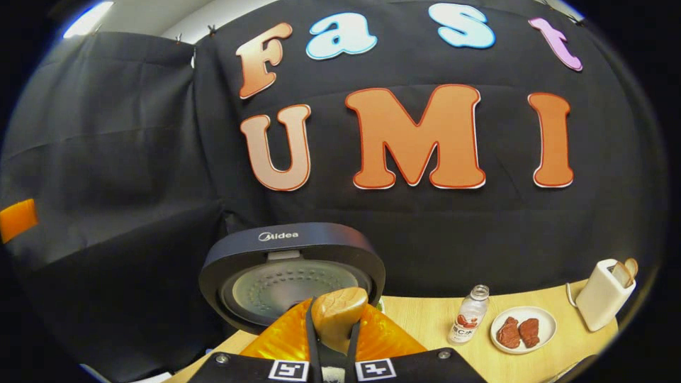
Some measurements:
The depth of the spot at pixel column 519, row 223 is 47.5 cm.
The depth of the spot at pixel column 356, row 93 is 56.3 cm.
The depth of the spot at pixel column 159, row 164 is 65.0 cm.
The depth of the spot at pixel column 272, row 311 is 25.9 cm.
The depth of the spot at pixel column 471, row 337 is 33.0 cm.
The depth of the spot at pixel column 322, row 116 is 62.1 cm.
